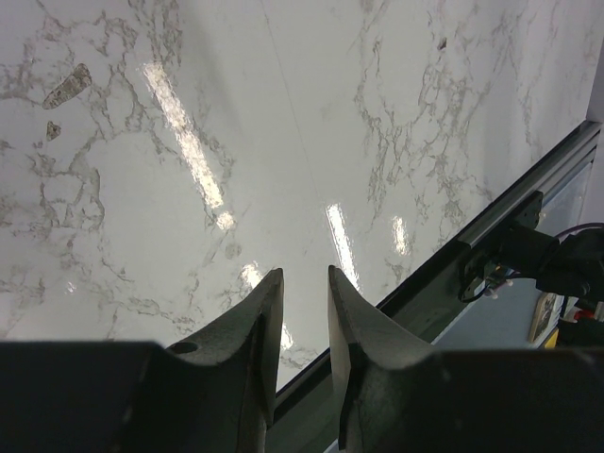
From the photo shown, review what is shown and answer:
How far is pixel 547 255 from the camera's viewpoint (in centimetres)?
46.8

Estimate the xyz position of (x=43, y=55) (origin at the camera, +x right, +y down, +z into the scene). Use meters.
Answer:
(-0.115, -0.076, 0.160)

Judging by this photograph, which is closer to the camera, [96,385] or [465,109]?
[96,385]

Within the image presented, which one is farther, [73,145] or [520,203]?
[520,203]

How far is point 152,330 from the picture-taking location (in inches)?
9.61

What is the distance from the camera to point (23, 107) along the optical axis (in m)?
0.162

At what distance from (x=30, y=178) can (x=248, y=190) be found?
11.9cm

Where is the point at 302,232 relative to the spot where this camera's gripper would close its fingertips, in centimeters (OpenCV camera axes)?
(-0.2, -1.5, 14.5)

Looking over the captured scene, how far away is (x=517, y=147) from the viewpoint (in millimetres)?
471

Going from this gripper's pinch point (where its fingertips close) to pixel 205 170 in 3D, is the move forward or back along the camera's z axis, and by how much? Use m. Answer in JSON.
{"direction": "forward", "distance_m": 0.076}

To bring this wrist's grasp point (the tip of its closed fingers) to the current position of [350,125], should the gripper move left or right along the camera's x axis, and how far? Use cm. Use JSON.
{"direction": "right", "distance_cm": 3.5}

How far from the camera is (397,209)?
36.1cm

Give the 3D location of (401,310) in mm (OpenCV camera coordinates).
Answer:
(111, 98, 436)

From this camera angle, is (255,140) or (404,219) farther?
(404,219)

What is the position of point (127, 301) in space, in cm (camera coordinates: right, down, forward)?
(-11.0, 4.5, 22.6)

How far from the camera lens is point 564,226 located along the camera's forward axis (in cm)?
70.3

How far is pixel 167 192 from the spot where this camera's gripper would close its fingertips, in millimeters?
112

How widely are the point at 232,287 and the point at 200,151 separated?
10.4 cm

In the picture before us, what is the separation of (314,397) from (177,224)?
260mm

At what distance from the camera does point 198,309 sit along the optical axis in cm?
26.0

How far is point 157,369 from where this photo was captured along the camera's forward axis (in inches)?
1.57

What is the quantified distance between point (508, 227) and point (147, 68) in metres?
0.501

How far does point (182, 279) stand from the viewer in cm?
24.4

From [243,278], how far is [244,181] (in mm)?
75

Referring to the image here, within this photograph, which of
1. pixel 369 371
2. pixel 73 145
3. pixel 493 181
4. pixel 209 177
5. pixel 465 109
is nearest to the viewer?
pixel 369 371

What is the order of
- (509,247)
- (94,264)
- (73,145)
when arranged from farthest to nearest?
(509,247) > (94,264) > (73,145)

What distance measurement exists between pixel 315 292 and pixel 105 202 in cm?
19.1
